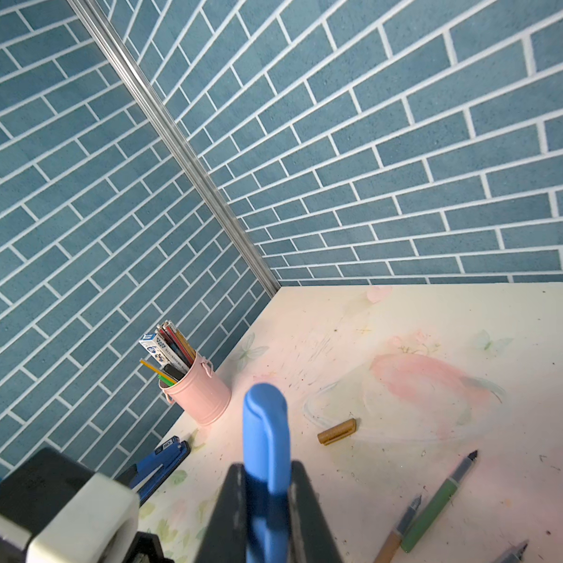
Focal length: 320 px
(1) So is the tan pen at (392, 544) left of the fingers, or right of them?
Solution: right
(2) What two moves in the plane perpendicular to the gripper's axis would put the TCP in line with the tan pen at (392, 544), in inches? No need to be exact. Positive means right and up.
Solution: 5, -10
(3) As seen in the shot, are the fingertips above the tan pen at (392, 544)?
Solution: yes
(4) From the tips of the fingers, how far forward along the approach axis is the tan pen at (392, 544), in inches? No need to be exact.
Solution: 5
